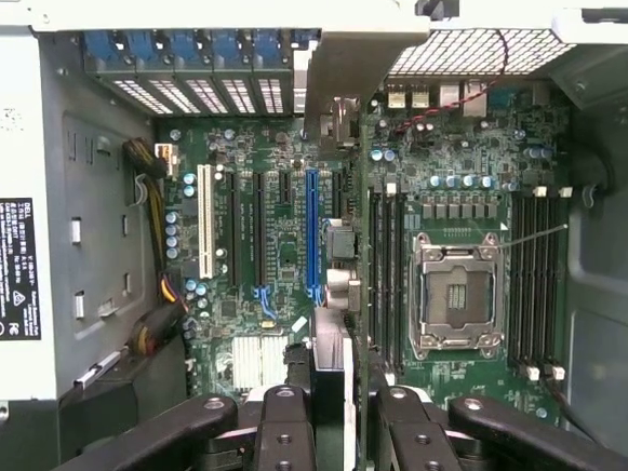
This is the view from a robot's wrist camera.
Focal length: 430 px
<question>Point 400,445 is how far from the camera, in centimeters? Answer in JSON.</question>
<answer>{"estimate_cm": 8.2}</answer>
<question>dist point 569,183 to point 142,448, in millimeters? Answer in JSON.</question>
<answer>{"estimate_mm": 360}</answer>
